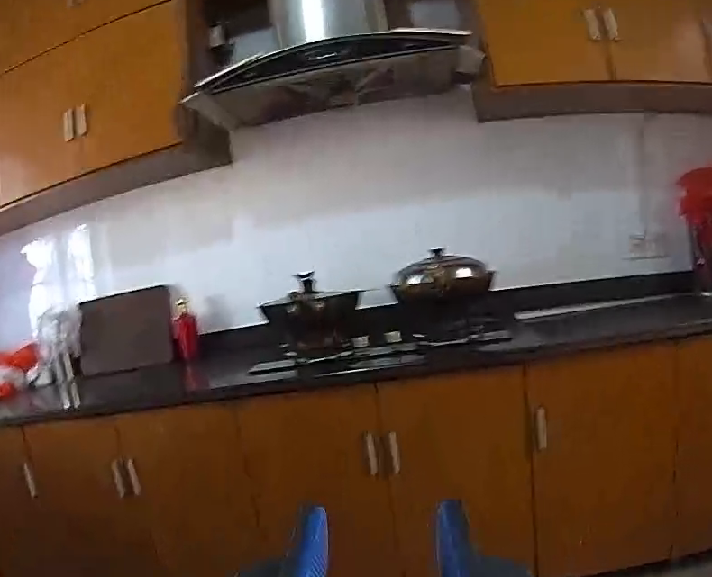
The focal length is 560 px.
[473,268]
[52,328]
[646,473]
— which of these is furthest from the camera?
[52,328]

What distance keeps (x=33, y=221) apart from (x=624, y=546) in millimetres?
2510

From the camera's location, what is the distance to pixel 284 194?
1.993m

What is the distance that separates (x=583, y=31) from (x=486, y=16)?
0.987 feet

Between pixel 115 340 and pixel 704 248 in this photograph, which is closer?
pixel 704 248

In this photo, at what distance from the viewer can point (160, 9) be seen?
64.55 inches

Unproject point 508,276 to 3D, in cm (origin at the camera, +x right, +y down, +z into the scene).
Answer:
(53.1, -4.9, 190.4)

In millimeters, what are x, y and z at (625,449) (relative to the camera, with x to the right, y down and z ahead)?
(721, 412, 1320)

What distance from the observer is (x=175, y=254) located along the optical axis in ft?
6.743

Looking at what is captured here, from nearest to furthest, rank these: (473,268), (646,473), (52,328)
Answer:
(646,473) < (473,268) < (52,328)

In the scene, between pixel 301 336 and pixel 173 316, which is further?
pixel 173 316

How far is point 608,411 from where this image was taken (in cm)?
132.3

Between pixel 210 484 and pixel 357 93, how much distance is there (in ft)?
4.322

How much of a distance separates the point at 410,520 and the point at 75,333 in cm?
149.5

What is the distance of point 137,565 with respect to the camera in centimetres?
150.3

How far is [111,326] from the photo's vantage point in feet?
6.625

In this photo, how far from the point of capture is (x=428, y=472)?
4.543ft

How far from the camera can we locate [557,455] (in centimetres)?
134.3

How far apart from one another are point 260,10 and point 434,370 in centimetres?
154.0

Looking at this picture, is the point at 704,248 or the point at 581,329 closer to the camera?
the point at 581,329

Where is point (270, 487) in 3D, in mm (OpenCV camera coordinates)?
(-236, 535, 1435)

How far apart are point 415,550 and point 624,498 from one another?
606 millimetres

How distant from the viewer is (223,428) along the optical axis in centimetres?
144.3
